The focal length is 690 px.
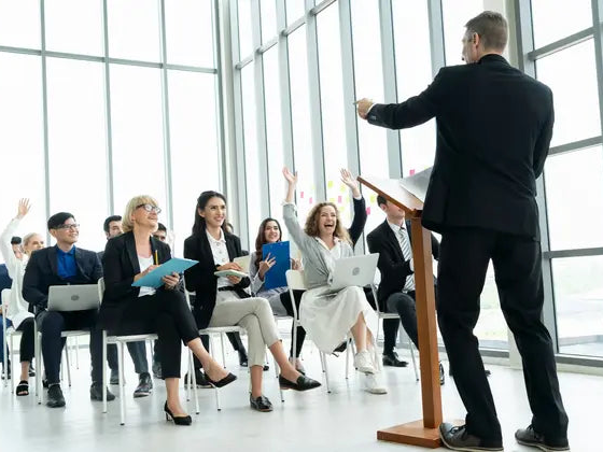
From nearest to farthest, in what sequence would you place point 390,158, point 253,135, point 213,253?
point 213,253 → point 390,158 → point 253,135

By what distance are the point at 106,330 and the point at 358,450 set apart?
65.3 inches

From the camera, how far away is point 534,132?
2.45 metres

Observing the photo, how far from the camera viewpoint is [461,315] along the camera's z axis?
2.48 m

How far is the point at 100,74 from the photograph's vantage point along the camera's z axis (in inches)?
352

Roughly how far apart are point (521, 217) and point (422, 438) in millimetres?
939

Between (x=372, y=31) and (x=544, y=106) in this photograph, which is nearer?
(x=544, y=106)

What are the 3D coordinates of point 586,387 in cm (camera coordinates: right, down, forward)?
(169, 96, 408)

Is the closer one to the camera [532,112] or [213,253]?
[532,112]

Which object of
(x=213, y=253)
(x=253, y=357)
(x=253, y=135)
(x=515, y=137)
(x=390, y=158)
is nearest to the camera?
(x=515, y=137)

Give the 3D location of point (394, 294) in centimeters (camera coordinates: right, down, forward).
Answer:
(63, 47, 467)

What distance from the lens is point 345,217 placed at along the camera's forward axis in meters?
7.39

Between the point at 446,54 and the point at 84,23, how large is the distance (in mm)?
5081

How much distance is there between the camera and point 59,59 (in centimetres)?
864

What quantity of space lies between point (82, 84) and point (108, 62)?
43cm

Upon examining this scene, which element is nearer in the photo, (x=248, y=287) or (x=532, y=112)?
(x=532, y=112)

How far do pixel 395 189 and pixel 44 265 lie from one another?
2784 mm

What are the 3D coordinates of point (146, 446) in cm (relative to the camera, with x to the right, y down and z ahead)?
(-66, 94, 295)

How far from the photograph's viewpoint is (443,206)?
2.46m

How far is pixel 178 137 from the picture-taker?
930cm

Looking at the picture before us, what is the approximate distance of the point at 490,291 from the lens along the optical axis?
5.81 m

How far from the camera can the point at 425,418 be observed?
283cm

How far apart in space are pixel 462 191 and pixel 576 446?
1088 mm
